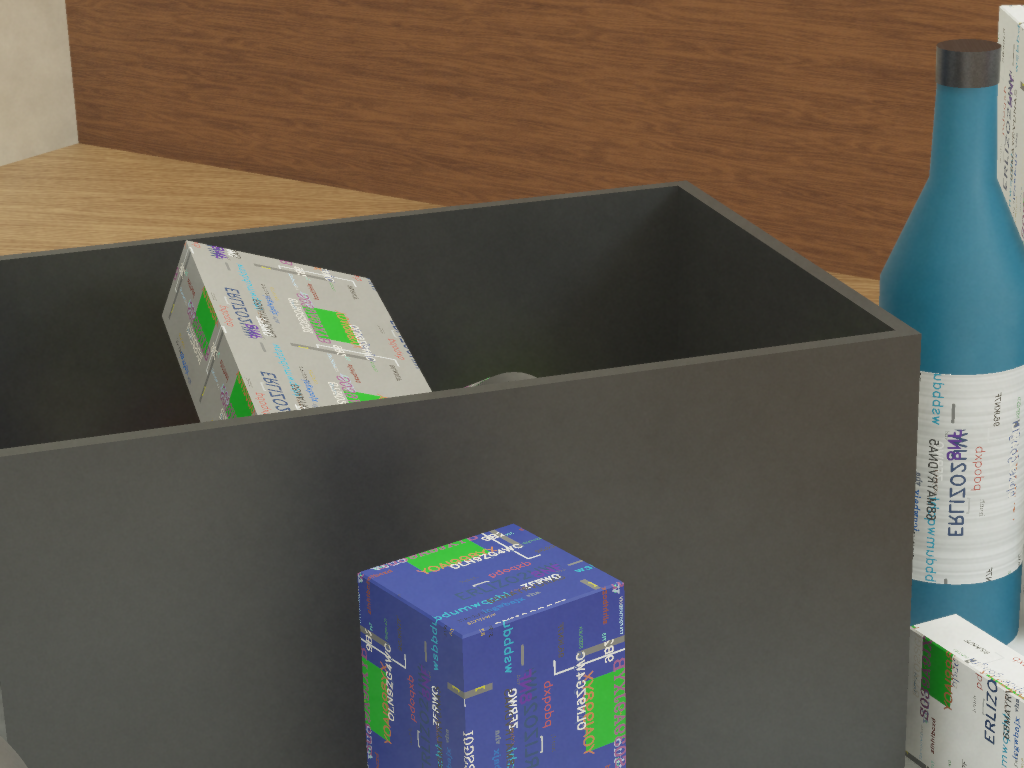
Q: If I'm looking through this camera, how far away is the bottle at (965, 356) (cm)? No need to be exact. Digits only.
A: 107
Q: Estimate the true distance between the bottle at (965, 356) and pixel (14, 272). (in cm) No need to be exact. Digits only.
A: 45
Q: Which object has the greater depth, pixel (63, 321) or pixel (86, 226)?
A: pixel (86, 226)
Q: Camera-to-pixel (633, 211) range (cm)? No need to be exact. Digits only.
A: 115
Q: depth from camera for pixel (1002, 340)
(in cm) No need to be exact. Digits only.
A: 108
